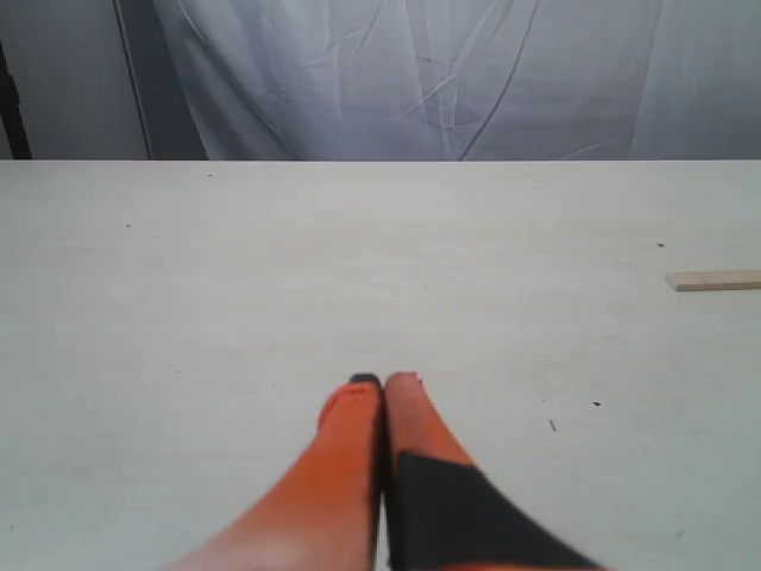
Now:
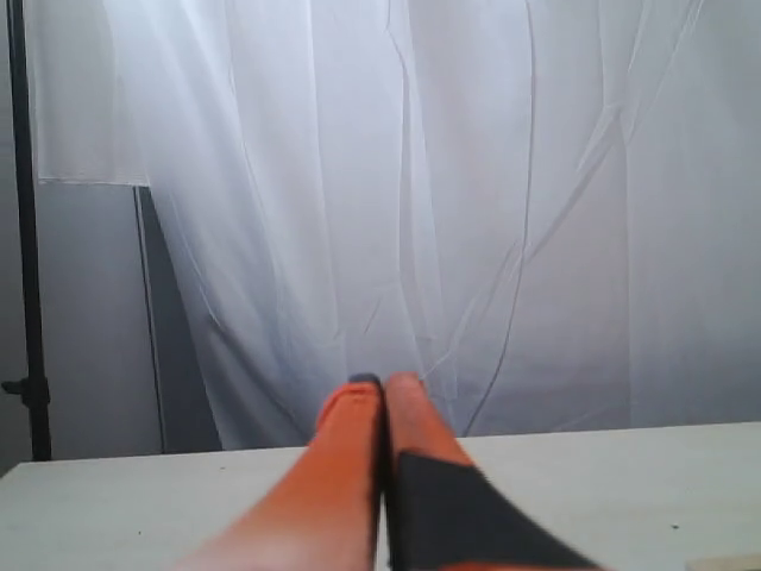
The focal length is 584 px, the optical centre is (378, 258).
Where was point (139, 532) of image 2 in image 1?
[128, 226]
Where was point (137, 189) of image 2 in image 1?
out of view
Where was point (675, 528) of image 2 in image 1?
[660, 246]
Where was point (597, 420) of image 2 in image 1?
[594, 156]
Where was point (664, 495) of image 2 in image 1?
[653, 219]
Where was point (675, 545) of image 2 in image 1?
[657, 261]
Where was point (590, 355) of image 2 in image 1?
[602, 85]
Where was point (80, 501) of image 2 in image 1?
[64, 197]
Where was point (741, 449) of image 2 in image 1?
[739, 183]
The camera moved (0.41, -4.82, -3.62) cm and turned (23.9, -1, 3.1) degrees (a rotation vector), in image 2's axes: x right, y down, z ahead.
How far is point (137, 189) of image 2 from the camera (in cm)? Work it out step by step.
Same point in image 1: out of view, so can't triangulate
Depth by eye ≈ 97.5 cm
